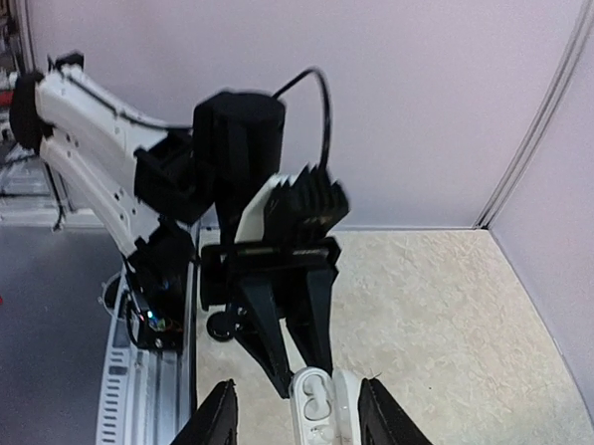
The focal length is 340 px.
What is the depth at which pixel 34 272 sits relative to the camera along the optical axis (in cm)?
48.5

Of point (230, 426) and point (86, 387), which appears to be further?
point (86, 387)

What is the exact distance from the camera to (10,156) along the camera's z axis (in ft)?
2.308

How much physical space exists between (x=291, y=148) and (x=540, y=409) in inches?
26.64

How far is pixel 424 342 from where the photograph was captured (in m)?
0.529

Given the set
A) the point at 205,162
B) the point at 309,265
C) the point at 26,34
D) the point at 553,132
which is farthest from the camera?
the point at 553,132

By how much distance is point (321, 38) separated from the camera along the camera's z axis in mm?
475

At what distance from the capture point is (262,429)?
1.287 ft

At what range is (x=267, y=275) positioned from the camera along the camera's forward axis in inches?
8.66

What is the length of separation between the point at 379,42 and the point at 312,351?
0.480 meters

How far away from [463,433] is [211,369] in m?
0.397

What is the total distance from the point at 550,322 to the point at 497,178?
0.368 meters

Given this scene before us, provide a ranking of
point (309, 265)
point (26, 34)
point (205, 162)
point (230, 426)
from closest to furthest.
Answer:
1. point (230, 426)
2. point (309, 265)
3. point (205, 162)
4. point (26, 34)

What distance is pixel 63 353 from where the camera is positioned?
1.317 ft

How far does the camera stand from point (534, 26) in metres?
0.468

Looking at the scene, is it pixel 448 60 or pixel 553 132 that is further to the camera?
pixel 553 132

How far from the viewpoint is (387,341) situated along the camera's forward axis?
20.62 inches

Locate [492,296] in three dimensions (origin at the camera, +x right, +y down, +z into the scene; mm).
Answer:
(413, 156, 627)

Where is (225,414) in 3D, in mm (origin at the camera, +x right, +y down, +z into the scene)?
(-18, 49, 76)

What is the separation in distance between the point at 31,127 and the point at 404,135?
617mm

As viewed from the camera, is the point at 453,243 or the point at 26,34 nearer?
the point at 26,34

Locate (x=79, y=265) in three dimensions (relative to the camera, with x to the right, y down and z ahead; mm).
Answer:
(-390, 77, 520)

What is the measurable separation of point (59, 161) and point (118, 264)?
242mm
